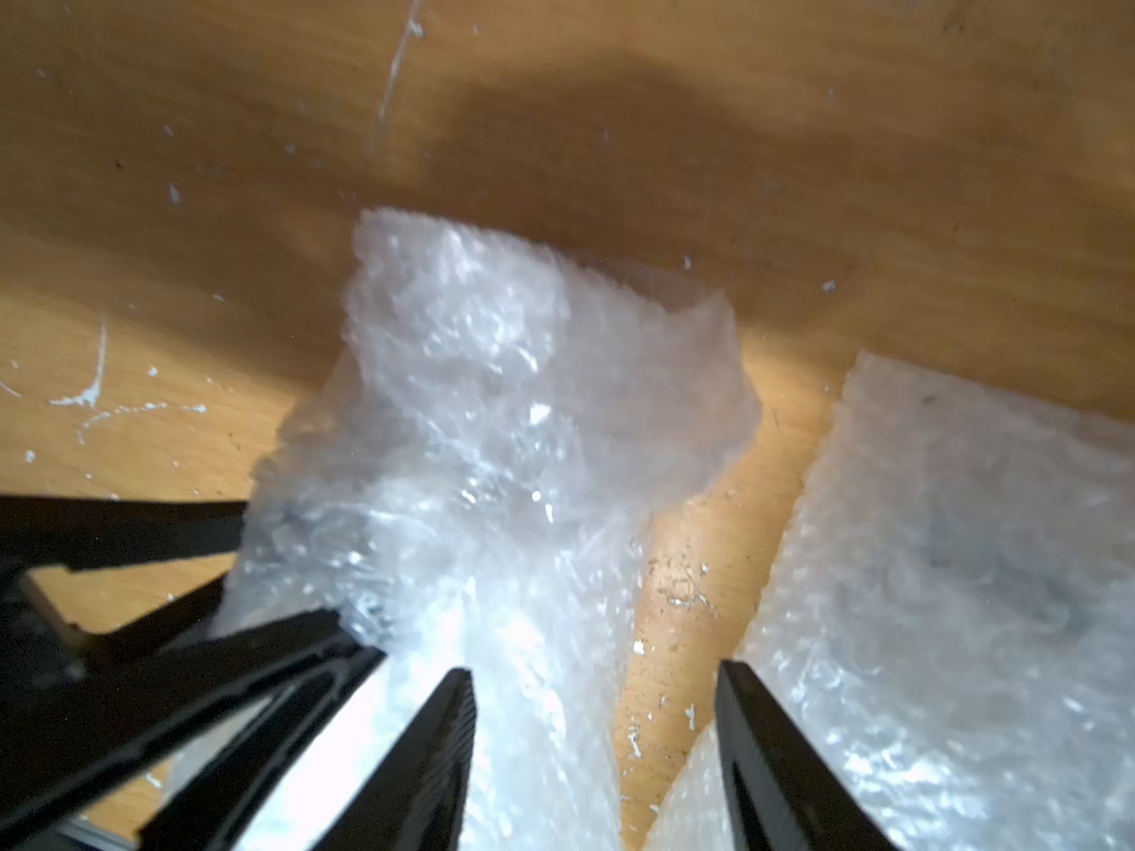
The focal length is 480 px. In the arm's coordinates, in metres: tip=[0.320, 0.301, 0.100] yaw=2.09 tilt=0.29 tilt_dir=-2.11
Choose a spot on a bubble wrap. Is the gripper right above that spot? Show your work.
Bubble wrap: at (1001, 640)
Where the gripper would land: (621, 509)
Offset right in the picture: about 0.077 m
Offset up in the picture: about 0.015 m, after correcting for the viewing angle (in raw pixels, the point is below the landing spot)
Picture right, in the arm's axes = (cos(yaw), sin(yaw)) = (cos(2.09), sin(2.09)) = (-0.496, 0.868)
Picture up, in the arm's axes = (-sin(yaw), cos(yaw)) = (-0.868, -0.496)
Move = offset right * picture right + offset up * picture up = 0.077 * (-0.496, 0.868) + 0.015 * (-0.868, -0.496) = (-0.051, 0.059) m
New position = tip + move = (0.320, 0.301) + (-0.051, 0.059) = (0.269, 0.360) m
Length of the move = sqrt((-0.051)^2 + 0.059^2) = 0.078 m
Lined up (within 0.02 m)? 0.078 >= 0.02, so no
